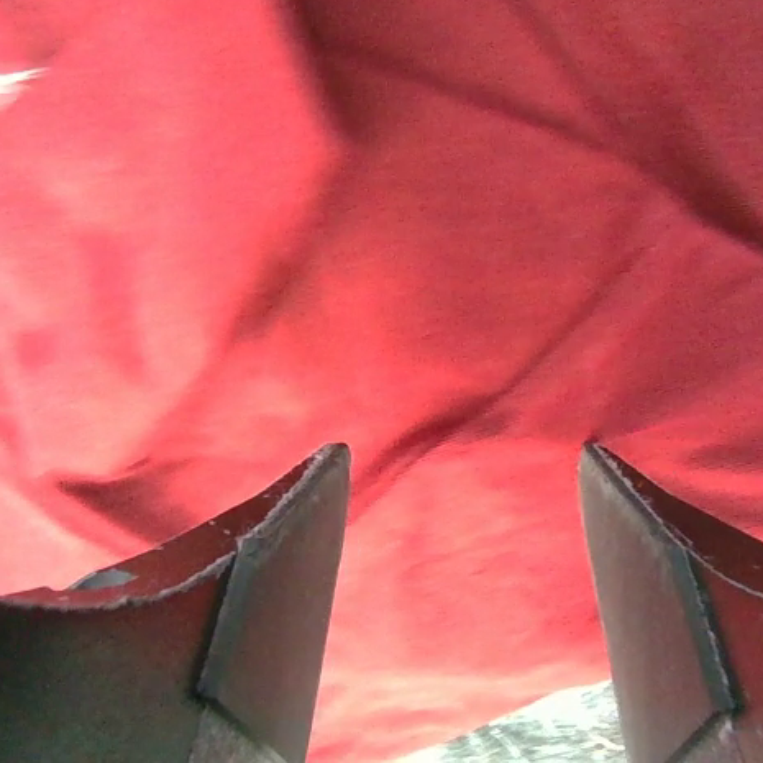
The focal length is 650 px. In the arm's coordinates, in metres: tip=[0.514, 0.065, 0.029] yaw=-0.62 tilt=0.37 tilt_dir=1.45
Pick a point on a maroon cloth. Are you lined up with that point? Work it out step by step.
Maroon cloth: at (453, 225)
Where the gripper would land: (475, 415)
Error right in the image ≈ -0.004 m
Error up in the image ≈ 0.050 m
Image right, in the arm's axes = (cos(yaw), sin(yaw)) = (cos(-0.62), sin(-0.62)) = (0.814, -0.581)
Image up, in the arm's axes = (-sin(yaw), cos(yaw)) = (0.581, 0.814)
Move = error right · image right + error up · image up = -0.004 · (0.814, -0.581) + 0.050 · (0.581, 0.814) = (0.026, 0.043) m
New position = tip + move = (0.514, 0.065) + (0.026, 0.043) = (0.540, 0.108) m
Distance to move = √(0.026² + 0.043²) = 0.050 m
Lined up (within 0.02 m)? 0.050 ≥ 0.02, so no
